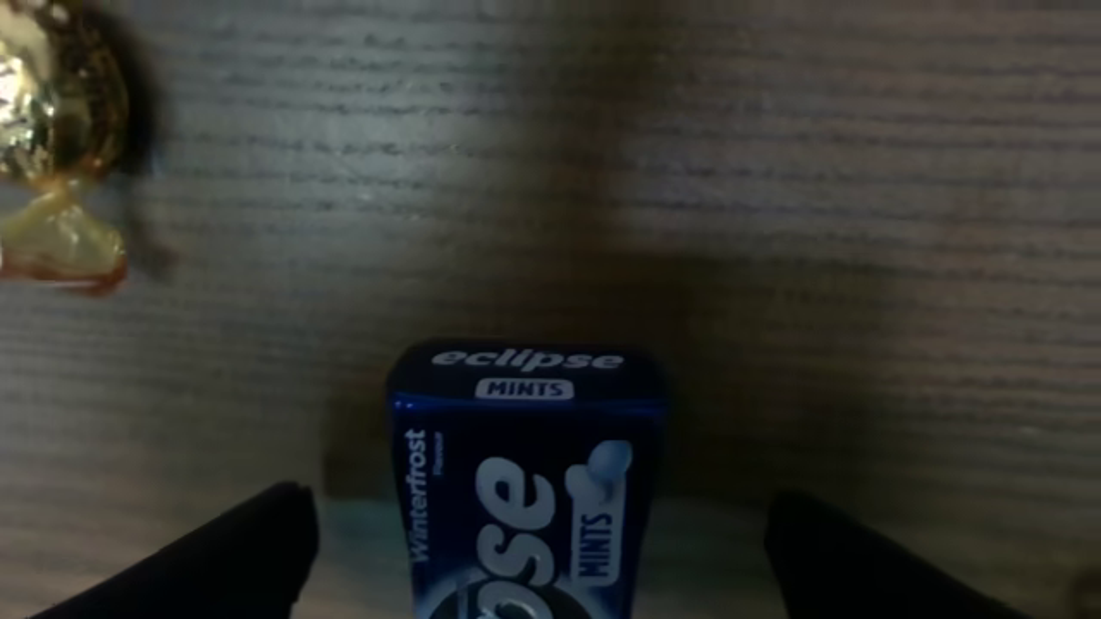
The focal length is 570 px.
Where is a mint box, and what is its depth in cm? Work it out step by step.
Pixel: (525, 465)
Edge pixels: (396, 478), (656, 478)
Span in pixels = 656 − 396 = 260 px
Real span ≈ 3.5 cm
Distance = focal length × real span ÷ span in pixels = 570 × 3.5 ÷ 260 = 7.7 cm
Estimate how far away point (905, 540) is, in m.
0.101
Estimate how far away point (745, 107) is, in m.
0.082
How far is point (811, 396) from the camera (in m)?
0.094
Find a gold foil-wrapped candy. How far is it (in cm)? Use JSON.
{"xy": [52, 104], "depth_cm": 7.2}
